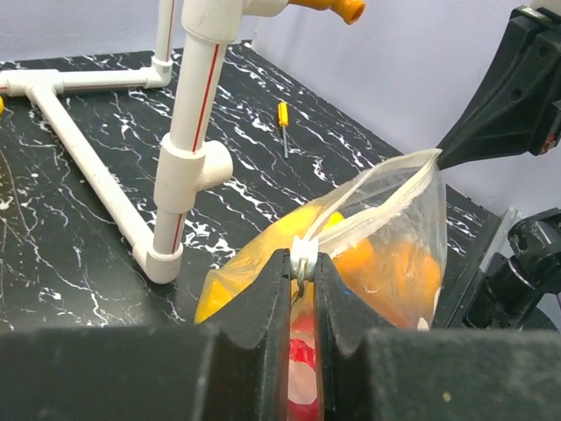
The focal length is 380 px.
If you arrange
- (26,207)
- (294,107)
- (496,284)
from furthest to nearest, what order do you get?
1. (294,107)
2. (496,284)
3. (26,207)

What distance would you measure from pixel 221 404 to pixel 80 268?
40.2cm

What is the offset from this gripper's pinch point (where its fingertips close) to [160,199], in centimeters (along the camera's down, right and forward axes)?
(-2.8, -10.5, 16.6)

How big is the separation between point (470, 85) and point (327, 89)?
33.0 centimetres

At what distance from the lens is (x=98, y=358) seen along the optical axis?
0.03 meters

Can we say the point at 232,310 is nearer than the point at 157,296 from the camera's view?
Yes

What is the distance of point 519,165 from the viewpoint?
71.5cm

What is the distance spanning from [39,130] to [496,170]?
2.606 feet

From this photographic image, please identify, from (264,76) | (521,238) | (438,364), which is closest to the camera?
(438,364)

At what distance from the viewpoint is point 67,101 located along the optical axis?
0.58 metres

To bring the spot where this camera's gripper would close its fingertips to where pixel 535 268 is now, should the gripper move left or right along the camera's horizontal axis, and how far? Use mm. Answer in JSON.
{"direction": "right", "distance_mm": 312}

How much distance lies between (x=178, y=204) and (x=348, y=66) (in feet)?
2.21

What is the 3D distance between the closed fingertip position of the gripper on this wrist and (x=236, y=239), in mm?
336

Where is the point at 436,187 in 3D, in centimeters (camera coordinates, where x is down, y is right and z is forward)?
(-1.9, 12.8, 30.0)

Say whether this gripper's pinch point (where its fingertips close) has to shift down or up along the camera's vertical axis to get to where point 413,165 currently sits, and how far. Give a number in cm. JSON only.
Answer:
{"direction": "up", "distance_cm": 5.5}

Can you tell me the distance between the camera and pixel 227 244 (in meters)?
0.47

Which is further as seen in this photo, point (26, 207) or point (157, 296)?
point (26, 207)

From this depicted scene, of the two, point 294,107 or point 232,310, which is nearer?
point 232,310

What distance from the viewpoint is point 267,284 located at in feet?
0.35

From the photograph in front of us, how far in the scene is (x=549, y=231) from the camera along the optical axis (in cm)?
44.4

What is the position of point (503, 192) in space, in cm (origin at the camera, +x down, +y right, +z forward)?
(-3.8, 46.6, 75.5)

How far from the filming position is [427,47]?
0.73m

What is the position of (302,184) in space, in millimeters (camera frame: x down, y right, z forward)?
(-41, 37, 605)

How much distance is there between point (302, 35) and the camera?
35.59 inches

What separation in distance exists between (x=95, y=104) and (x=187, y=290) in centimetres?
35.7

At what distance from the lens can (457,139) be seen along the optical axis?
11.96 inches

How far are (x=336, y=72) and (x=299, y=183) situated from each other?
1.348 ft
